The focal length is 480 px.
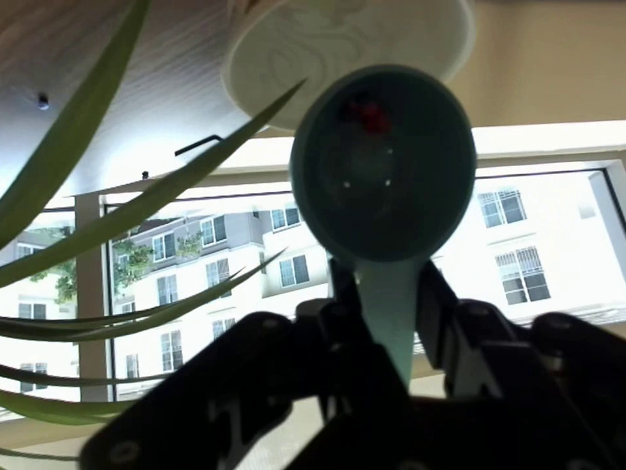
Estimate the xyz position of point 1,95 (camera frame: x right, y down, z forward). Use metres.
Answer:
(-0.225, -0.101, 0.337)

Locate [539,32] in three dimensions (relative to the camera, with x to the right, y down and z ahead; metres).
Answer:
(0.480, -0.429, 1.042)

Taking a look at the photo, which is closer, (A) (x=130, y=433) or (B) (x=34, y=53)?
(A) (x=130, y=433)

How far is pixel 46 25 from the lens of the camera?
28.0 cm

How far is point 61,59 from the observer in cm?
31.2

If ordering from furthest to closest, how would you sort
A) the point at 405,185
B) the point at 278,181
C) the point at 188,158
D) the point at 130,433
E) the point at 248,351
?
the point at 278,181 > the point at 188,158 > the point at 405,185 > the point at 248,351 > the point at 130,433

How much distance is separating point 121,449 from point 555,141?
3.964 ft

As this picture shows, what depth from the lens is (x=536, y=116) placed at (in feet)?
3.244

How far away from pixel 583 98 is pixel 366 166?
1.051 meters

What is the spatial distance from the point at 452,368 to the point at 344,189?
0.231 ft

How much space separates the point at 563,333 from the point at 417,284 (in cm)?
4.6

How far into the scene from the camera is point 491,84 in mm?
981

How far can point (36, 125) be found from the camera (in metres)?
0.383

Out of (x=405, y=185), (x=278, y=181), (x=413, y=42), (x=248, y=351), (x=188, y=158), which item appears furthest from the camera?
(x=278, y=181)

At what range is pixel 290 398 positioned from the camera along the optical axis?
12.2 centimetres

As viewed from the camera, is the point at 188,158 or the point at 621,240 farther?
the point at 621,240

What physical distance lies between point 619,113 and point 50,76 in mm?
1106

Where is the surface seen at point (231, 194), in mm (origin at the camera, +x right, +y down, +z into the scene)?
(-178, -88, 1038)

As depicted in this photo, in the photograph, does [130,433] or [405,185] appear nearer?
[130,433]

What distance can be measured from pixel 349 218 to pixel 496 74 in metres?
0.954

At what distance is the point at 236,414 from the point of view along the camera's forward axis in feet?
0.339

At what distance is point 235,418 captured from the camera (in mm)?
103

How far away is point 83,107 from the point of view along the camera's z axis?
0.529 feet
